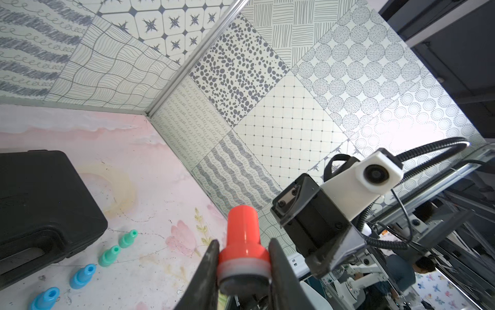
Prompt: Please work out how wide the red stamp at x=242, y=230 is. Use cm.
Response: 2.2 cm

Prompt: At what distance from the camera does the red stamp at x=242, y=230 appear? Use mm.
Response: 91 mm

